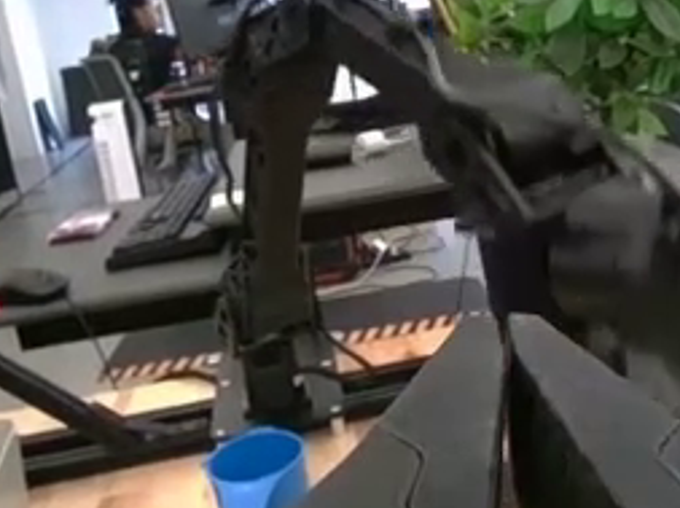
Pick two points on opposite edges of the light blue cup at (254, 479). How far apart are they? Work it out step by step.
Physical size ≈ 7.2 cm
Endpoints: (215, 491), (305, 464)
Apparent size = √((305 − 215)² + (491 − 464)²) = 94 px
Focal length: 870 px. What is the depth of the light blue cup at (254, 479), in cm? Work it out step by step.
Depth = focal length × physical size / apparent size = 870 × 7.2 / 94 = 66.6 cm
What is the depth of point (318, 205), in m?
1.11
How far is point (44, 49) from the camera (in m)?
5.67
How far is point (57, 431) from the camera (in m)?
0.84
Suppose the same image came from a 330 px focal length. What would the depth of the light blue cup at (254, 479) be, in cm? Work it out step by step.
Depth = focal length × physical size / apparent size = 330 × 7.2 / 94 = 25.3 cm
